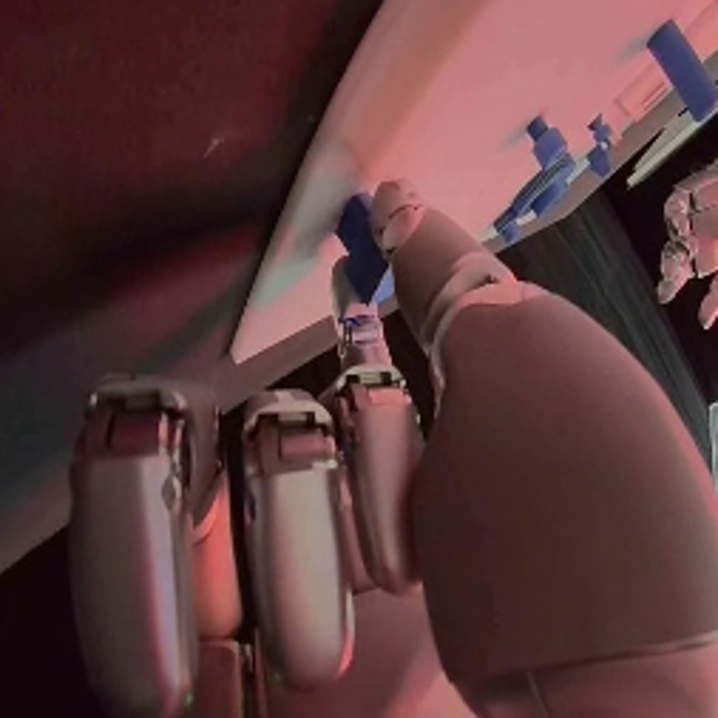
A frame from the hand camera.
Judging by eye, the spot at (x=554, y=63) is 9.1cm from the camera.
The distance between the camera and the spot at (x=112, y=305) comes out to 9.5cm.
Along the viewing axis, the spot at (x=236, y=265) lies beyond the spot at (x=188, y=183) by 4.5cm.
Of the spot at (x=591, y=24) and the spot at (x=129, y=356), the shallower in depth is the spot at (x=591, y=24).
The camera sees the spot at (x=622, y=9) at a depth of 7.7cm.
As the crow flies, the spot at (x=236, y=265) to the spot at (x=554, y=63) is 11.3cm.
